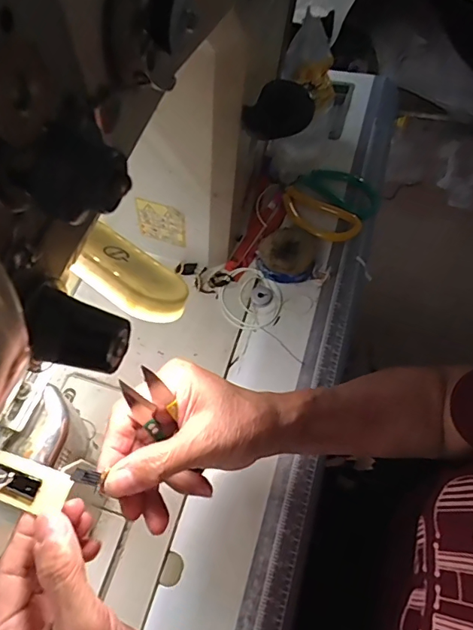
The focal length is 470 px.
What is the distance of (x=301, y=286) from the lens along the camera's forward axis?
0.501 meters

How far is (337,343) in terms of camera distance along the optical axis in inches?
19.08

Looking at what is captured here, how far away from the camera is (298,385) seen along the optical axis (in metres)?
0.451

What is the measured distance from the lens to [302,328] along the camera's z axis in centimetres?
47.6

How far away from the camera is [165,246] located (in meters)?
0.493

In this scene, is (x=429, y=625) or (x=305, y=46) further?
(x=305, y=46)

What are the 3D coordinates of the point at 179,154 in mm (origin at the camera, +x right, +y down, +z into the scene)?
(-45, -127, 370)

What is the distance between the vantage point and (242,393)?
0.907 feet

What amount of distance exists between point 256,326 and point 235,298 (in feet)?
0.121

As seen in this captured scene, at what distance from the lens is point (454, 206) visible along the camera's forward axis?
1451 mm

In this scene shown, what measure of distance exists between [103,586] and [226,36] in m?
0.395

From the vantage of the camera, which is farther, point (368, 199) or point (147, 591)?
point (368, 199)

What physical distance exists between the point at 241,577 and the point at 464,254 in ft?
4.614

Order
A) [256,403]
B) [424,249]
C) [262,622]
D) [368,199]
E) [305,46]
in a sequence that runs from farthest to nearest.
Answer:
[424,249], [368,199], [305,46], [262,622], [256,403]

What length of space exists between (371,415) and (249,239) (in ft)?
0.862

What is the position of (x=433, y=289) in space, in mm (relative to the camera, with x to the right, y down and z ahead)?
(660, -86, 1588)

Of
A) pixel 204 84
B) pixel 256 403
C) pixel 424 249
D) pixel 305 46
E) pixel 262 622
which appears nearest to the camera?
pixel 256 403

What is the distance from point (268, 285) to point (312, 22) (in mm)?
261

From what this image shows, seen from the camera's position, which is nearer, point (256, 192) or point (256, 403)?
point (256, 403)

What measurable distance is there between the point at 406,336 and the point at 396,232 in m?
0.344

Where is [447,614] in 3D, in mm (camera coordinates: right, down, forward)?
(128, 182, 291)

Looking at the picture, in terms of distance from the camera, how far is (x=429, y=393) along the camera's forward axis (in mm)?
360

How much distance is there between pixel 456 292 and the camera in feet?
5.103
